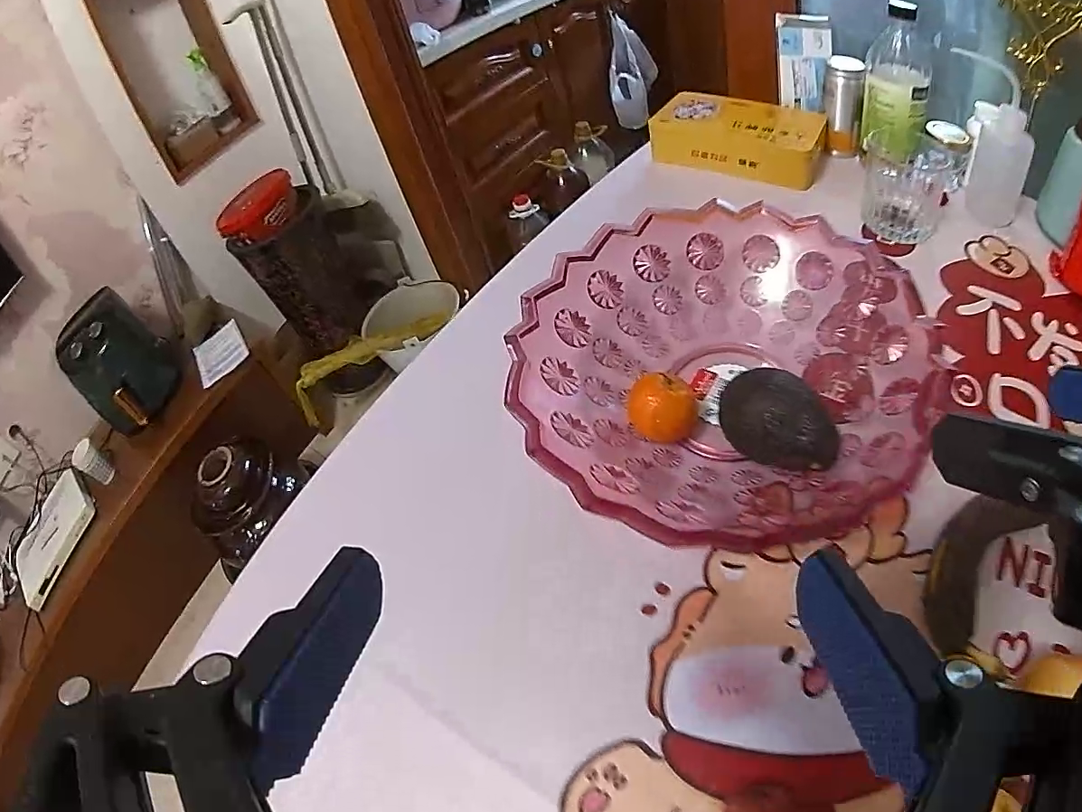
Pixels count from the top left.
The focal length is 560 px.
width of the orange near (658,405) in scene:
43 mm.
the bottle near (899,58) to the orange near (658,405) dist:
443 mm.
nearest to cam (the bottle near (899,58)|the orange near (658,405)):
The orange.
